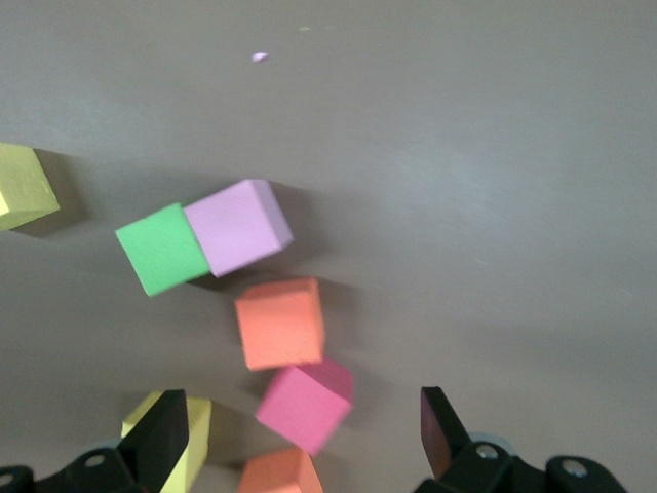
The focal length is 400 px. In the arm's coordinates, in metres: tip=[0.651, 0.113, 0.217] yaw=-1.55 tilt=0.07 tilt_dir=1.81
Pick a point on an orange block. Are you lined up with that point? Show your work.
Orange block: at (283, 471)
Spot straight below the gripper: (332, 281)
Error right in the picture ≈ -0.047 m
Error up in the picture ≈ -0.177 m
Picture right, in the arm's axes = (cos(yaw), sin(yaw)) = (cos(-1.55), sin(-1.55)) = (0.021, -1.000)
Picture up, in the arm's axes = (-sin(yaw), cos(yaw)) = (1.000, 0.021)
Move = error right × picture right + error up × picture up = -0.047 × (0.021, -1.000) + (-0.177) × (1.000, 0.021) = (-0.178, 0.043) m
Target = tip + move = (0.651, 0.113) + (-0.178, 0.043) = (0.473, 0.156) m
Length of the move = √((-0.178)² + 0.043²) = 0.183 m
Lined up (within 0.02 m)? 0.183 ≥ 0.02, so no
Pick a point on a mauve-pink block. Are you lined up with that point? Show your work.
Mauve-pink block: at (238, 223)
Spot straight below the gripper: (332, 281)
Error right in the picture ≈ -0.070 m
Error up in the picture ≈ 0.059 m
Picture right, in the arm's axes = (cos(yaw), sin(yaw)) = (cos(-1.55), sin(-1.55)) = (0.021, -1.000)
Picture up, in the arm's axes = (-sin(yaw), cos(yaw)) = (1.000, 0.021)
Move = error right × picture right + error up × picture up = -0.070 × (0.021, -1.000) + 0.059 × (1.000, 0.021) = (0.058, 0.071) m
Target = tip + move = (0.651, 0.113) + (0.058, 0.071) = (0.709, 0.184) m
Length of the move = √(0.058² + 0.071²) = 0.092 m
Lined up (within 0.02 m)? 0.092 ≥ 0.02, so no
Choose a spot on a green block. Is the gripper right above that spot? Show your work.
Green block: at (160, 245)
Spot straight below the gripper: (332, 281)
Error right in the picture ≈ -0.135 m
Error up in the picture ≈ 0.042 m
Picture right, in the arm's axes = (cos(yaw), sin(yaw)) = (cos(-1.55), sin(-1.55)) = (0.021, -1.000)
Picture up, in the arm's axes = (-sin(yaw), cos(yaw)) = (1.000, 0.021)
Move = error right × picture right + error up × picture up = -0.135 × (0.021, -1.000) + 0.042 × (1.000, 0.021) = (0.039, 0.136) m
Target = tip + move = (0.651, 0.113) + (0.039, 0.136) = (0.690, 0.249) m
Length of the move = √(0.039² + 0.136²) = 0.141 m
Lined up (within 0.02 m)? 0.141 ≥ 0.02, so no
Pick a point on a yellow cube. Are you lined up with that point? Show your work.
Yellow cube: at (28, 199)
Spot straight below the gripper: (332, 281)
Error right in the picture ≈ -0.263 m
Error up in the picture ≈ 0.081 m
Picture right, in the arm's axes = (cos(yaw), sin(yaw)) = (cos(-1.55), sin(-1.55)) = (0.021, -1.000)
Picture up, in the arm's axes = (-sin(yaw), cos(yaw)) = (1.000, 0.021)
Move = error right × picture right + error up × picture up = -0.263 × (0.021, -1.000) + 0.081 × (1.000, 0.021) = (0.075, 0.265) m
Target = tip + move = (0.651, 0.113) + (0.075, 0.265) = (0.726, 0.378) m
Length of the move = √(0.075² + 0.265²) = 0.275 m
Lined up (within 0.02 m)? 0.275 ≥ 0.02, so no
